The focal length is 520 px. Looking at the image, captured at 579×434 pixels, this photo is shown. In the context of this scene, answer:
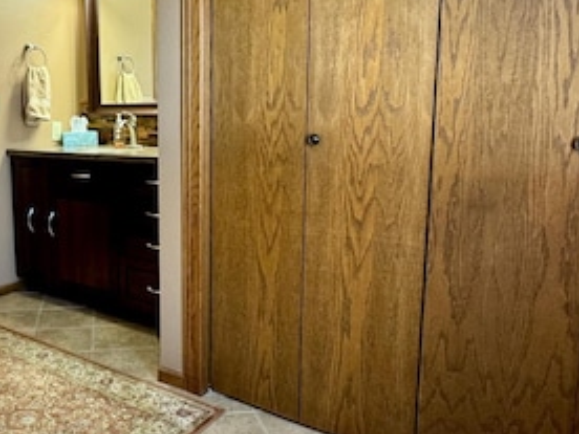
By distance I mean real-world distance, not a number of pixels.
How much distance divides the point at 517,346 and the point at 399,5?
0.99 metres

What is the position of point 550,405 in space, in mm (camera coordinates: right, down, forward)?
(630, 481, 1629)

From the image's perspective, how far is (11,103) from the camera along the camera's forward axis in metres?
2.80

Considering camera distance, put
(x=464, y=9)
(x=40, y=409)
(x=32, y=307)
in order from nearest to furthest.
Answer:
(x=464, y=9) < (x=40, y=409) < (x=32, y=307)

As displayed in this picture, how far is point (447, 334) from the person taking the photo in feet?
5.59

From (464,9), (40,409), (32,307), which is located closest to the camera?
(464,9)

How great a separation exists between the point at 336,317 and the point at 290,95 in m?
0.74

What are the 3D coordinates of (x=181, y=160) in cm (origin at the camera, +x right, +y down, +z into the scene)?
(-41, -21, 188)

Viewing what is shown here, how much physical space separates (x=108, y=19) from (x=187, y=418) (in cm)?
241

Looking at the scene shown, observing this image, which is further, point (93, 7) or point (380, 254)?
point (93, 7)

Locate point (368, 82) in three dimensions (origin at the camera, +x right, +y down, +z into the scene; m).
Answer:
(0.21, -0.41, 1.66)

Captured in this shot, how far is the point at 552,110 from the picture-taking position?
4.95ft

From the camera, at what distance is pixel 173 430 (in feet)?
5.94

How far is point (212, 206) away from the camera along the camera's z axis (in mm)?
1948

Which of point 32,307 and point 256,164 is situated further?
point 32,307

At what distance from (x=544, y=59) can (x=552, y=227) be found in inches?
16.6

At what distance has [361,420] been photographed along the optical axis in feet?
6.15

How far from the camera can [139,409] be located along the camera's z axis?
6.24 feet

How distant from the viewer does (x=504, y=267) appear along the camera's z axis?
162 centimetres

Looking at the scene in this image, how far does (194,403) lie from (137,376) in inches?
11.9

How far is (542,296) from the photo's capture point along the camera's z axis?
1.60m

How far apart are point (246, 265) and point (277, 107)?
1.88 feet

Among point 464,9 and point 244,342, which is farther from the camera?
point 244,342
